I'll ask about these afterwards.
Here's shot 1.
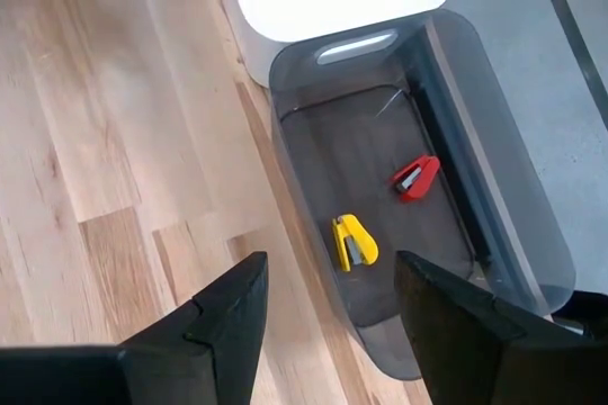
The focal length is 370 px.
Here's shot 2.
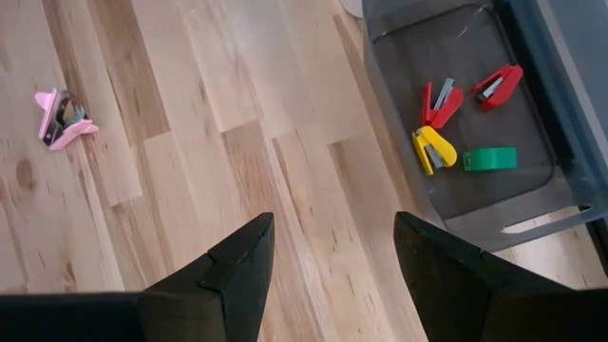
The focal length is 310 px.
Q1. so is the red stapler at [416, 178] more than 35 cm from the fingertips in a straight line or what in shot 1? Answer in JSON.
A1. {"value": false}

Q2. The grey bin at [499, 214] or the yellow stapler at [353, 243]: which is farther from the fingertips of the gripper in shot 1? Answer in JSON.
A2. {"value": "grey bin"}

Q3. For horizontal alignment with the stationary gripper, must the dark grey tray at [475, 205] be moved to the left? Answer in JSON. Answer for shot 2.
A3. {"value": true}

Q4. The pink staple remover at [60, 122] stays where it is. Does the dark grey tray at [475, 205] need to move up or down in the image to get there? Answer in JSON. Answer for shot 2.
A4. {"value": "up"}

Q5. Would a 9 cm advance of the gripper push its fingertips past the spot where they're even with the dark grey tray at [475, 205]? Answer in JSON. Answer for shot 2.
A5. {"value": false}

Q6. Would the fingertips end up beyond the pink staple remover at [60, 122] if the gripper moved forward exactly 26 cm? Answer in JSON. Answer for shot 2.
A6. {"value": true}

